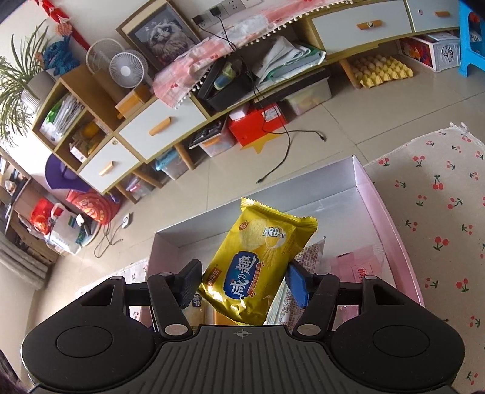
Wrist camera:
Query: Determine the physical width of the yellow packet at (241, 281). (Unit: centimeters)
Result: Approximately 4.1 cm.
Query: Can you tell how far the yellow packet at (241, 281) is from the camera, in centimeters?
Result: Approximately 12.3 cm.
